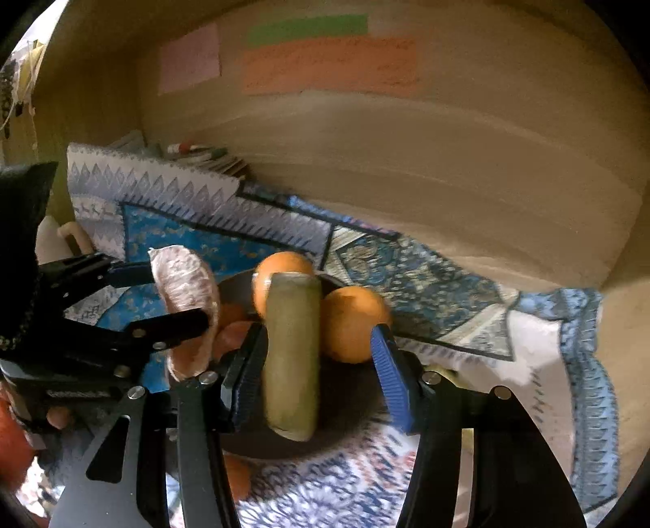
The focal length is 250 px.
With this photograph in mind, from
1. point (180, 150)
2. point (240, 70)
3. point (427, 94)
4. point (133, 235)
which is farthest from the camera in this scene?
point (180, 150)

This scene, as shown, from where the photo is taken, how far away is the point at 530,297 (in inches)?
8.02

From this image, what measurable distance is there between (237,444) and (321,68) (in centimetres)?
33.8

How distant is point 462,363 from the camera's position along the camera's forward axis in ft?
0.64

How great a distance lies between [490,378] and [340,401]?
146 millimetres

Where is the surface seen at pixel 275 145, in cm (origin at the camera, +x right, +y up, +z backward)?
(-5.2, 15.1, -27.8)

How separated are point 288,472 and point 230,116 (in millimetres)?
382

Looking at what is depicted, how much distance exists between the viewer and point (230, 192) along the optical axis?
25.5cm

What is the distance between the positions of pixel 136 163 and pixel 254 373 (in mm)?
248

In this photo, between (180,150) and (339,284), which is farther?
(180,150)

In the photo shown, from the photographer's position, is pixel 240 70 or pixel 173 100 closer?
pixel 240 70

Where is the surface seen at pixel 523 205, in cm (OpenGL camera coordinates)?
(21.3, 6.6, -18.9)

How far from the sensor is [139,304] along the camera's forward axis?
250mm

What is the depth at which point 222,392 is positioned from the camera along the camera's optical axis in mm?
68

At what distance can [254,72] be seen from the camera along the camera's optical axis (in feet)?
0.72

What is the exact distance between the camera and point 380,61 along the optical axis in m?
0.17

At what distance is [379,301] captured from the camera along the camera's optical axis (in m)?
0.18
